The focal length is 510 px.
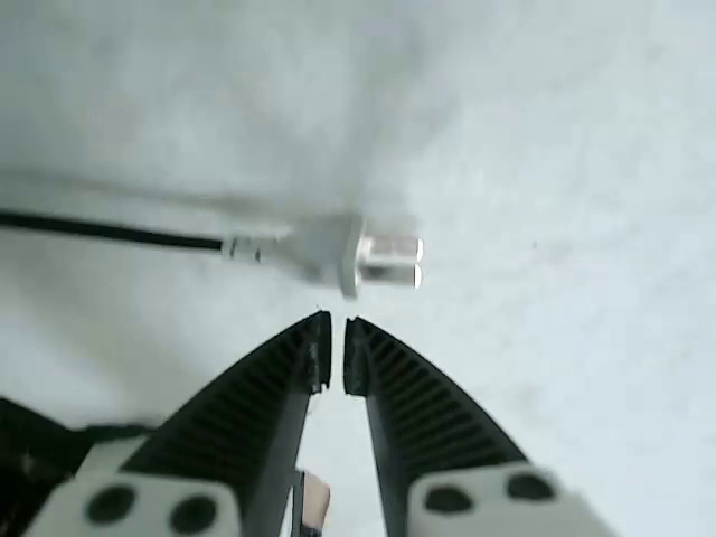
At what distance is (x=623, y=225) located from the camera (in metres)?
0.132

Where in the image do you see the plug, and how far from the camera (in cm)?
[346,257], 15.0 cm

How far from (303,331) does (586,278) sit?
82 millimetres

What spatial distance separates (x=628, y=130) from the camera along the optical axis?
0.386ft

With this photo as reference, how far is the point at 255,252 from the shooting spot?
0.153 meters

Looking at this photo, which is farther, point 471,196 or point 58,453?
point 58,453

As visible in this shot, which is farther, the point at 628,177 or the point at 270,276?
the point at 270,276

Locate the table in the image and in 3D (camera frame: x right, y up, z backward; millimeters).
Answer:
(561, 113), at (48, 34, -117)

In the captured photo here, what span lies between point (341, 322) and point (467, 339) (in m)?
0.041

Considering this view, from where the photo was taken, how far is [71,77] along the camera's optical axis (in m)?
0.127

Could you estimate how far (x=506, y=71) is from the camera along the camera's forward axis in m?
0.113

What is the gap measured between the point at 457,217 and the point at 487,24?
4.8 centimetres

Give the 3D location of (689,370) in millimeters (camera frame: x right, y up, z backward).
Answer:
(106, -34, -159)

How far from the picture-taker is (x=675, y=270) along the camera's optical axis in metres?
0.138

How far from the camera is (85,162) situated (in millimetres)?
142

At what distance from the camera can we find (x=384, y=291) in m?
0.156

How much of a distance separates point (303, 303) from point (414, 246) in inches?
1.67

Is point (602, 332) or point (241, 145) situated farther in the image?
point (602, 332)

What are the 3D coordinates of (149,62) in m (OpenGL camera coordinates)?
(-0.048, 0.048, -0.122)
